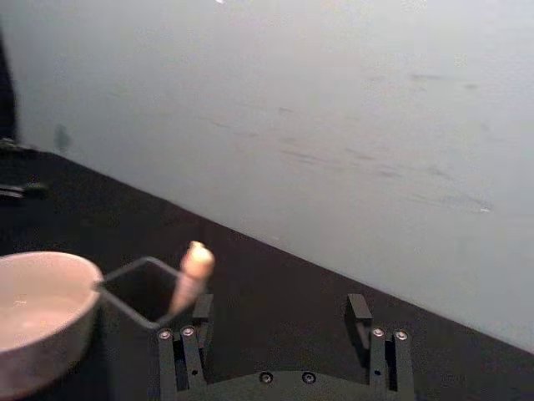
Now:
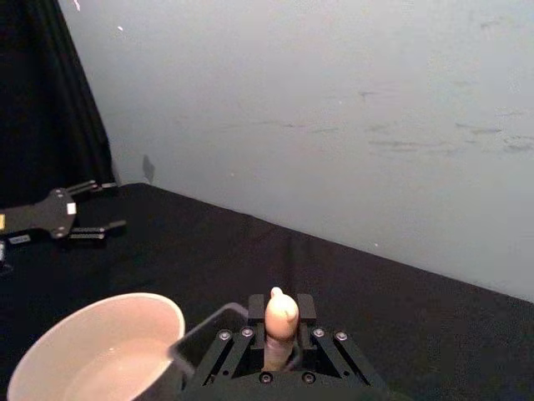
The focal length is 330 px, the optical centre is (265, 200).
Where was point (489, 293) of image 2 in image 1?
[353, 282]
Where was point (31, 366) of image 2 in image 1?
out of view
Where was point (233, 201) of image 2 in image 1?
[151, 185]
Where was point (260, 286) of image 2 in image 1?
[170, 263]
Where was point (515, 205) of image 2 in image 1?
[377, 216]
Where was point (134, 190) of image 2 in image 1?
[43, 158]
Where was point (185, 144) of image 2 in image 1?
[110, 121]
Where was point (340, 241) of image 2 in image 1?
[246, 233]
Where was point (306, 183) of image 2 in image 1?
[224, 177]
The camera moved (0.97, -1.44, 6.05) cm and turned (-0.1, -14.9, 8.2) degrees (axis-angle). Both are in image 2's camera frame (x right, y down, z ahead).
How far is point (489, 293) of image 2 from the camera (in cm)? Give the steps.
Match in image 1: (353, 282)
Lens distortion: small
Corrected for the turn = (353, 282) rotated by (0.1, 14.9, -8.2) degrees = (467, 269)
Shift in y = 269 − 293 = -24 px
Pixels from centre = 269 − 200 = 69 px
Depth = (focal length × move down − pixels from centre × move ahead) / shift = (330 × (-1.44) − 69 × 6.05) / (-24) = (-475.2 − 417.45) / (-24) = -892.65 / (-24) = 37.2 cm
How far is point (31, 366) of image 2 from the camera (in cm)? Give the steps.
Match in image 1: out of view, so can't triangulate
Depth ≈ 26.2 cm
